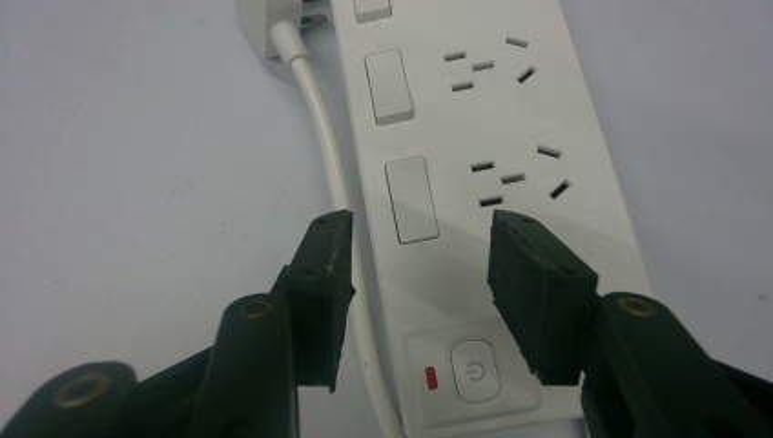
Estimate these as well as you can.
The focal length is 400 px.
An arrow drawn on the photo from the plug to the power strip points which way horizontally, left or right? Answer in JSON.
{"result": "right"}
Because of the plug, which side of the frame is the risky lane, left or right? Answer in JSON.
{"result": "left"}
If you read the image row by row starting at the top edge, which of the power button seen at (476, 375) or the plug comes up first? Answer in JSON.
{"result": "the plug"}
